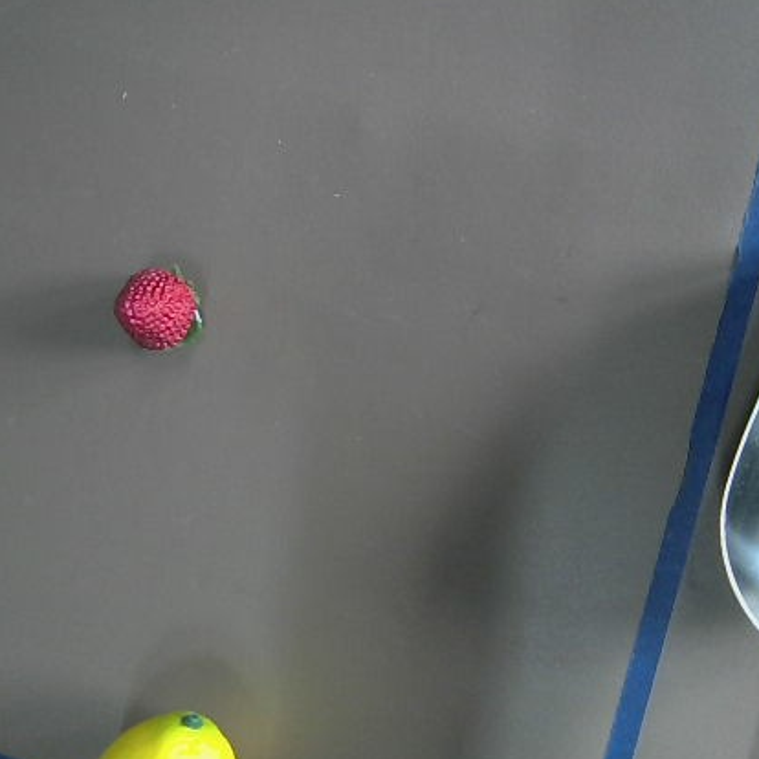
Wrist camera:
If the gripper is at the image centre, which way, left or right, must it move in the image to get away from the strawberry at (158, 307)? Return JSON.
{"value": "right"}
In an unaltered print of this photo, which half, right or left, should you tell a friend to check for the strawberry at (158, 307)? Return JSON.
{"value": "left"}
